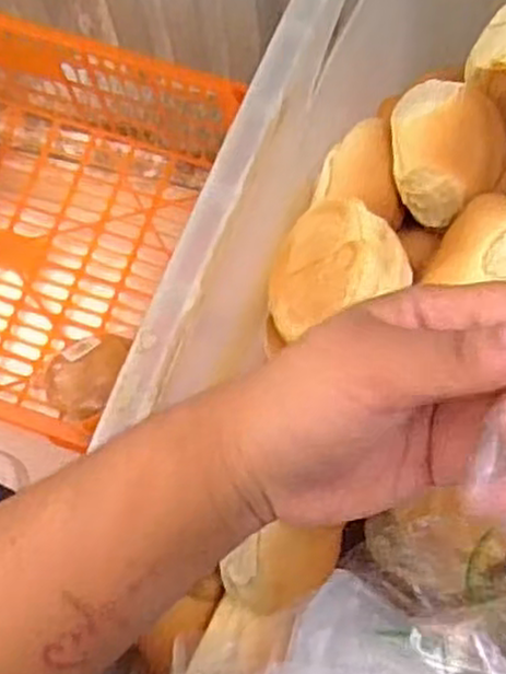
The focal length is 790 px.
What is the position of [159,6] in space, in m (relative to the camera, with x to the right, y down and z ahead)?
(-0.083, -0.297, 0.734)

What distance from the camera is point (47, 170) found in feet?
2.632

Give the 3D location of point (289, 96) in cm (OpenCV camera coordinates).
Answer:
(1.7, -11.1, 37.2)

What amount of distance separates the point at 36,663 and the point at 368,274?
22.8cm

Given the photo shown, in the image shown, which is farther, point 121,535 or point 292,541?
point 292,541

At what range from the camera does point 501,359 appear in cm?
19.9

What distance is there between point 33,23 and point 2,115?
0.315 ft

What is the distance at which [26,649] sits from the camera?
0.765 ft

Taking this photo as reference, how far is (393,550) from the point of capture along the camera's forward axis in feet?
1.210

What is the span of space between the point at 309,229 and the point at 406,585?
0.603 ft

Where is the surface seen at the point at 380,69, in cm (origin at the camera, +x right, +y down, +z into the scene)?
(7.6, -15.8, 47.1)

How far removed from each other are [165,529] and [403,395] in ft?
0.282

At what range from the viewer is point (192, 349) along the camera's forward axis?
0.341 meters

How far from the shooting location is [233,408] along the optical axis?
0.237 meters

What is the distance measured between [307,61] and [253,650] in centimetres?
28.2

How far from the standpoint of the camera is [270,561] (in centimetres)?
33.8

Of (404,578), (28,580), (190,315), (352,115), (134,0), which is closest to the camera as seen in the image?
(28,580)

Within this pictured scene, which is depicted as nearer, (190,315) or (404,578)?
(190,315)

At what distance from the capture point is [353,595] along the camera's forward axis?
0.378 metres

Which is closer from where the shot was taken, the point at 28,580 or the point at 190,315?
the point at 28,580

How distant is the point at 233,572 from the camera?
34.8cm

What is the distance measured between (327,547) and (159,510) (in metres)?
0.140

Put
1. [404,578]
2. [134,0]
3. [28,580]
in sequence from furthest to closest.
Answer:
[134,0], [404,578], [28,580]
